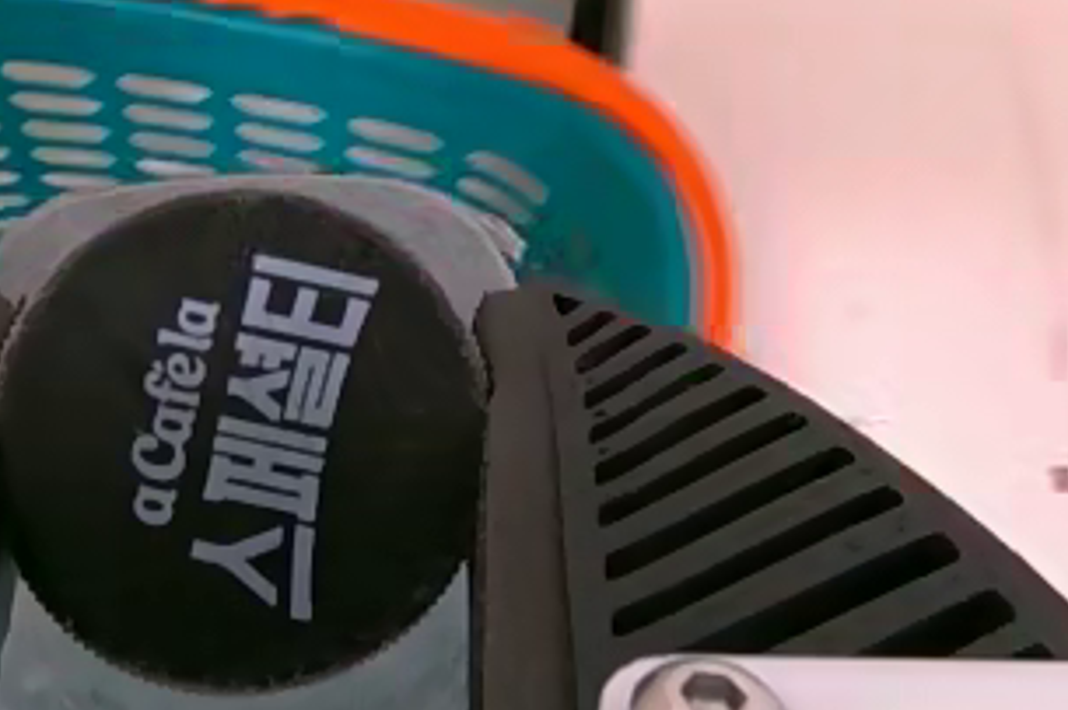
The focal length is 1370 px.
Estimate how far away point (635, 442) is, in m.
0.097
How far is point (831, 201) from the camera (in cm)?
38.6
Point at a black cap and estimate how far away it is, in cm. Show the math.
Position in the image: (243, 396)
Opposite edges: (234, 194), (234, 687)
Span in the image = 687 - 194 = 493 px
Real span ≈ 3.7 cm
Depth = focal length * real span / span in the image = 1370 * 3.7 / 493 = 10.3 cm
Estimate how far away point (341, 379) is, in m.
0.104
